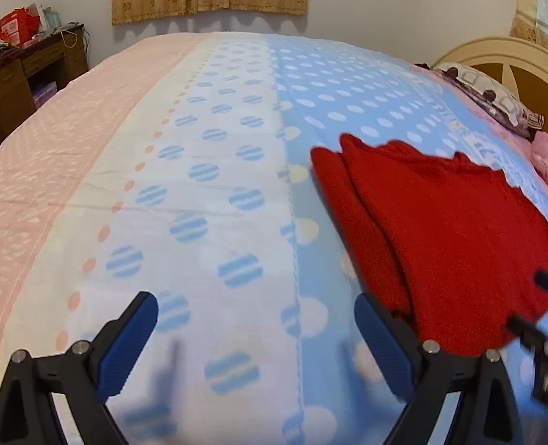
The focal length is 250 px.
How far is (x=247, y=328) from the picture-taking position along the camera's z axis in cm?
13.7

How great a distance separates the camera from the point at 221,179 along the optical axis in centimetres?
22.0

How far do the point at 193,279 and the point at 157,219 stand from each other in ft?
0.205

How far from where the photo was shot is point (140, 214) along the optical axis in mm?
183

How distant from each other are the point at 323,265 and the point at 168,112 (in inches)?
11.11

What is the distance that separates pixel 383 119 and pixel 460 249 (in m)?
0.266

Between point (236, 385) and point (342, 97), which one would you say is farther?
point (342, 97)

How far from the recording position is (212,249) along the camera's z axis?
0.171 meters

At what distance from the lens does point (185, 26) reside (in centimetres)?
134.9

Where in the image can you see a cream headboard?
(529,75)

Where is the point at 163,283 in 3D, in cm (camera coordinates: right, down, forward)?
(-7.1, 4.0, 14.8)

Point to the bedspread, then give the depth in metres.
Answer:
(199, 210), 0.193 metres

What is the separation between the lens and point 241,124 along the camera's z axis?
289mm

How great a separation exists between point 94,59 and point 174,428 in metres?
2.355

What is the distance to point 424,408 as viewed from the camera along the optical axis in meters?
0.042

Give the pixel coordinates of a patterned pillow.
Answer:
[483, 91]

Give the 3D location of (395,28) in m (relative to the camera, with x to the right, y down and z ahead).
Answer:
(1.031, -1.561, 1.416)

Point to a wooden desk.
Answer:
(15,87)

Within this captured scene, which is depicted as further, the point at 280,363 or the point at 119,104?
the point at 119,104

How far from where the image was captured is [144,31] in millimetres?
1299

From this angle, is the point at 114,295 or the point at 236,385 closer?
the point at 236,385
